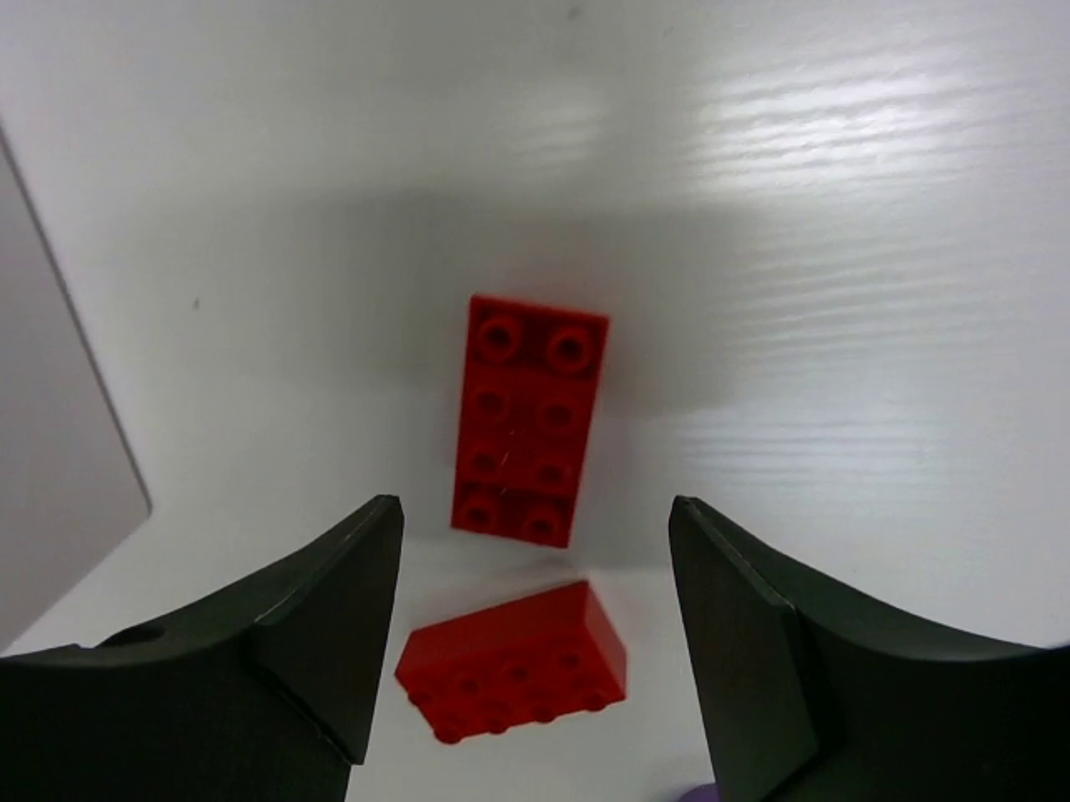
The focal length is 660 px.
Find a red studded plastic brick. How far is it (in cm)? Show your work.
Location: (540, 659)
Edge pixels: (409, 699), (618, 637)
Span in the image = sqrt((618 - 409)**2 + (699 - 637)**2) = 218 px
Actual span ~ 6.7 cm
Depth = focal length * actual span / span in the image = 660 * 6.7 / 218 = 20.3 cm
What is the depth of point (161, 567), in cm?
21.4
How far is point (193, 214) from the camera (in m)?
0.163
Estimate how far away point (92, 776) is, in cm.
5.1
